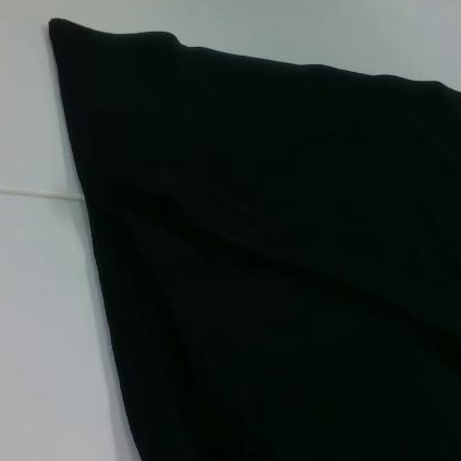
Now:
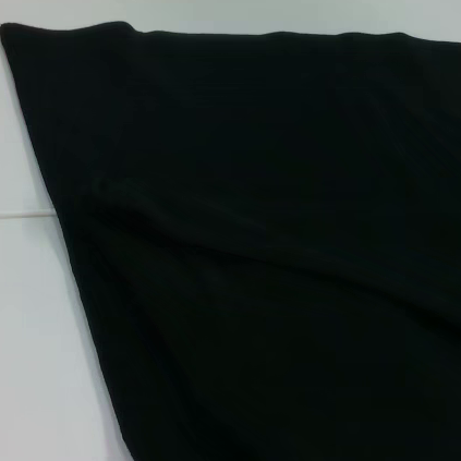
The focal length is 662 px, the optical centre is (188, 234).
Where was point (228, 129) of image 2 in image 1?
[260, 145]
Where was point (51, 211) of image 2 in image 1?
[79, 196]
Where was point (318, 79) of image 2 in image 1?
[353, 113]
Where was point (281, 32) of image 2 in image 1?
[321, 65]
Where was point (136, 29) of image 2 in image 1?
[181, 43]
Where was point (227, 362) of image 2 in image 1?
[238, 362]
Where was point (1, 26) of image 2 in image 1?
[51, 21]
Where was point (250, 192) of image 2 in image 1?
[276, 207]
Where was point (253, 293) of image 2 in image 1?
[270, 302]
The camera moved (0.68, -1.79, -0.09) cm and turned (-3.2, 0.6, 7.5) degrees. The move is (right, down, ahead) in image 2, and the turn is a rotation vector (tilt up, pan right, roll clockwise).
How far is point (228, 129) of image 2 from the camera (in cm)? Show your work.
In image 1: (260, 145)
Lens distortion: small
Without the rotation = (260, 145) rotated by (3.2, -0.6, -7.5) degrees = (239, 99)
Shift in y = 99 - 129 = -30 px
Pixels from centre = 99 - 234 = -135 px
Depth = (focal length * move down - pixels from centre * move ahead) / shift = (662 * (-1.79) - (-135) * (-0.09)) / (-30) = (-1184.98 - 12.15) / (-30) = -1197.13 / (-30) = 39.9 cm
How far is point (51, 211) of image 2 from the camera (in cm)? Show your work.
In image 1: (79, 196)
Lens distortion: small
Without the rotation = (79, 196) rotated by (3.2, -0.6, -7.5) degrees = (65, 174)
Shift in y = 174 - 211 = -37 px
Pixels from centre = 174 - 234 = -60 px
Depth = (focal length * move down - pixels from centre * move ahead) / shift = (662 * (-1.79) - (-60) * (-0.09)) / (-37) = (-1184.98 - 5.4) / (-37) = -1190.38 / (-37) = 32.2 cm
